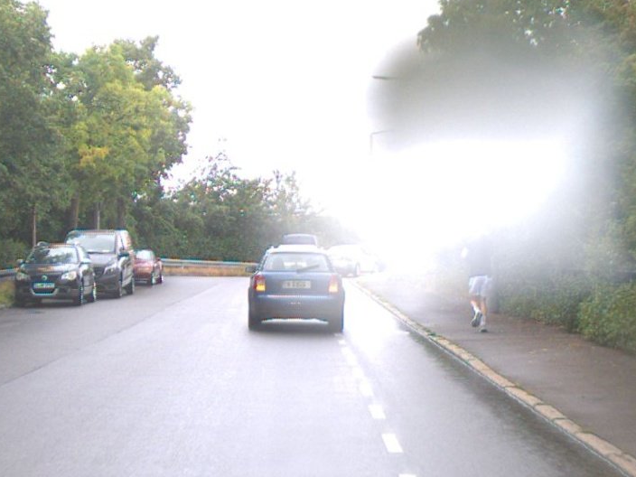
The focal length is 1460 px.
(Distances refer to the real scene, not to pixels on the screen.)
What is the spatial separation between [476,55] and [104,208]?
108ft

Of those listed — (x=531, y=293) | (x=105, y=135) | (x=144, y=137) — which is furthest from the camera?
(x=144, y=137)

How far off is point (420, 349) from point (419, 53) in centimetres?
1430

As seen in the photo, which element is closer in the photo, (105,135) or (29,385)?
(29,385)

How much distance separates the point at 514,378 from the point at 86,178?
39.6 meters

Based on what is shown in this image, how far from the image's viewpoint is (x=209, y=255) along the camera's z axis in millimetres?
78824

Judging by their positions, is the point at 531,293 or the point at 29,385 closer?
the point at 29,385

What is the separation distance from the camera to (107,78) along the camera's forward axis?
5452cm

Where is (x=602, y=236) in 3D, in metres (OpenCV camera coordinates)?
(4.43, -0.04, 22.71)

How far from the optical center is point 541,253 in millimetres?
29345

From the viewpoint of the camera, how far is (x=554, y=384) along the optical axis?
629 inches

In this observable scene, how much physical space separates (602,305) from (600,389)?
6099mm

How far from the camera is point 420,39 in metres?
34.6

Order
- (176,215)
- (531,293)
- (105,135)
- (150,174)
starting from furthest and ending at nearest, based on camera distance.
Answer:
(176,215) → (150,174) → (105,135) → (531,293)

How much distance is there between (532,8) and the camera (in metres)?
34.0

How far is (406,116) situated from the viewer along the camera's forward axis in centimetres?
4299

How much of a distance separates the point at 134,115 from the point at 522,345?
30584 millimetres

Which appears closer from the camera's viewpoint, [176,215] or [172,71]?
[172,71]

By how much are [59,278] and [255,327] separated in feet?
37.9

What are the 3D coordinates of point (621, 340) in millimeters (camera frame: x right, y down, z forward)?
(4035, 1289, 19347)

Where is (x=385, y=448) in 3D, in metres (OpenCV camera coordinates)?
(0.50, 1.48, 10.82)

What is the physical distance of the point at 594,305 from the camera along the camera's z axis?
850 inches

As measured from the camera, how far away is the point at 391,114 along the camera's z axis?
4293cm
